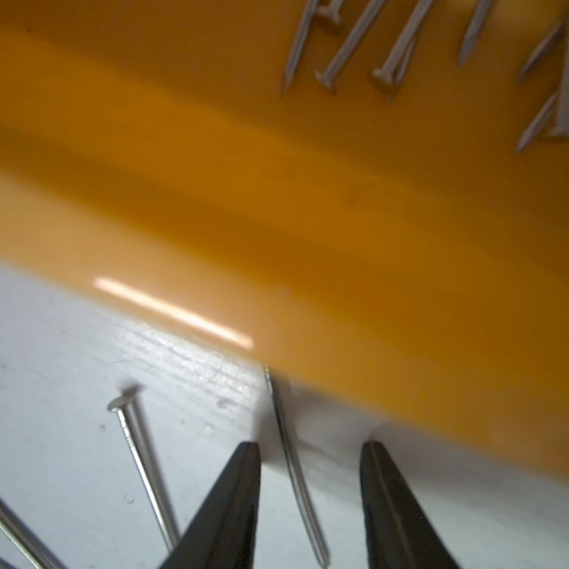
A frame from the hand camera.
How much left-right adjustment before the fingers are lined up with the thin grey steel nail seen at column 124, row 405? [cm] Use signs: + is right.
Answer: -5.4
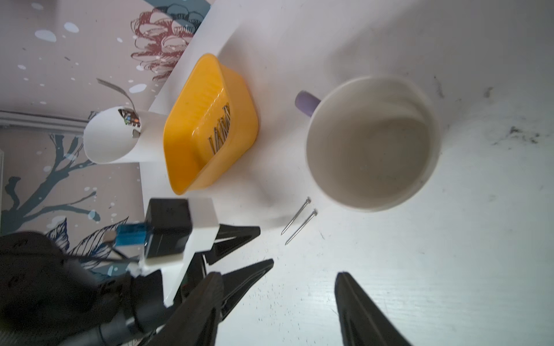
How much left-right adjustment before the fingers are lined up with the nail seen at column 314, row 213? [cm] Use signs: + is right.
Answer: 4.8
